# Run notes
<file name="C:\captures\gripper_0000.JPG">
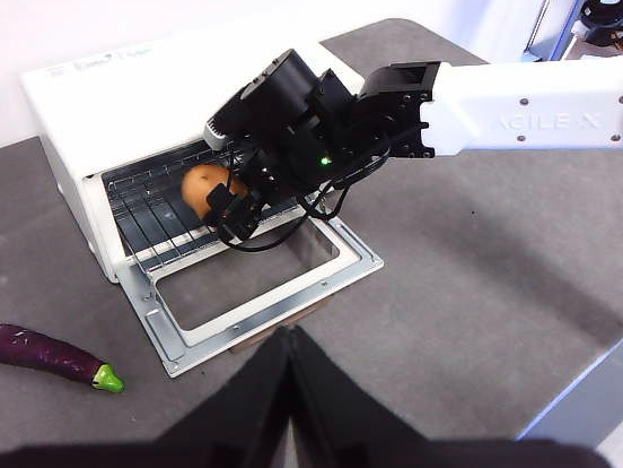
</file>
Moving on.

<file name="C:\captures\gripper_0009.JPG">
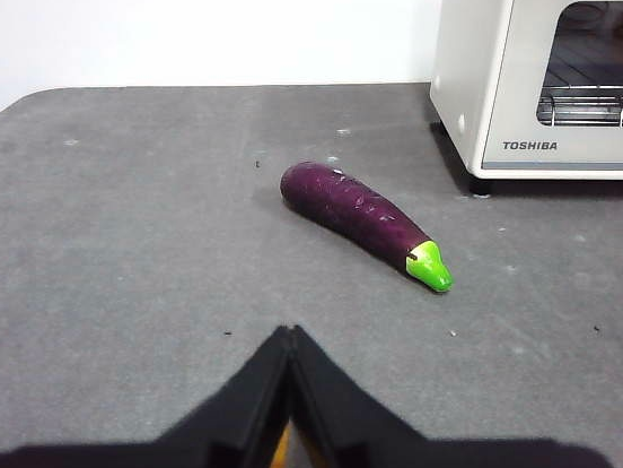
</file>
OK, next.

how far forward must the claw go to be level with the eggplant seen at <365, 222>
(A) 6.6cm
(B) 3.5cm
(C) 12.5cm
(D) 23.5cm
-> D
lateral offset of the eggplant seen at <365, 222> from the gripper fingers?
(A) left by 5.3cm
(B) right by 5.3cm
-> B
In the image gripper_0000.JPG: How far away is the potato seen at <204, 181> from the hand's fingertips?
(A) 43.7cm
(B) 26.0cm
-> A
